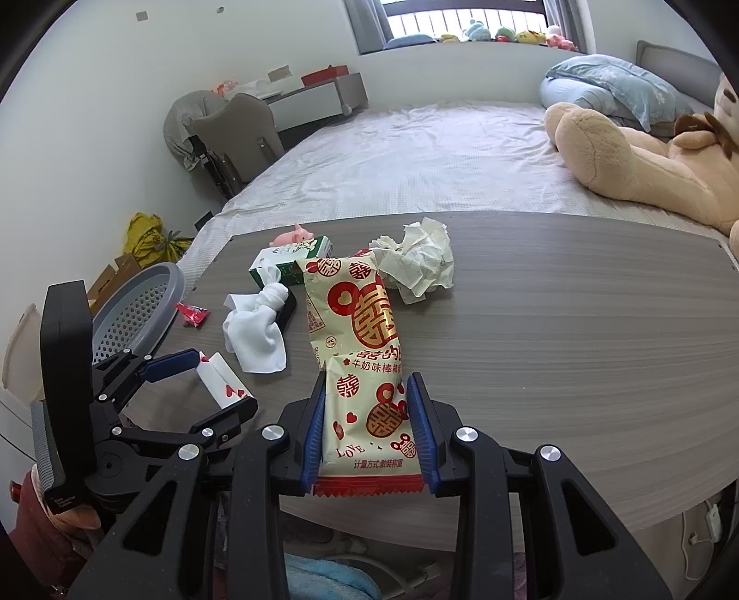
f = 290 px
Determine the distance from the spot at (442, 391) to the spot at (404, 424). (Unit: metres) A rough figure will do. 0.07
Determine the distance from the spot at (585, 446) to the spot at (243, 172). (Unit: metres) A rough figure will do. 1.64
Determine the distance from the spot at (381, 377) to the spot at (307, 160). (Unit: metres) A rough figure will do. 0.99
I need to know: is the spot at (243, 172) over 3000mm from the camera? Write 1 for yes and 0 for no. 0
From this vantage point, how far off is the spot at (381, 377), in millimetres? 108
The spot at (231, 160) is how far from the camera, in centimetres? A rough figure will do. 122
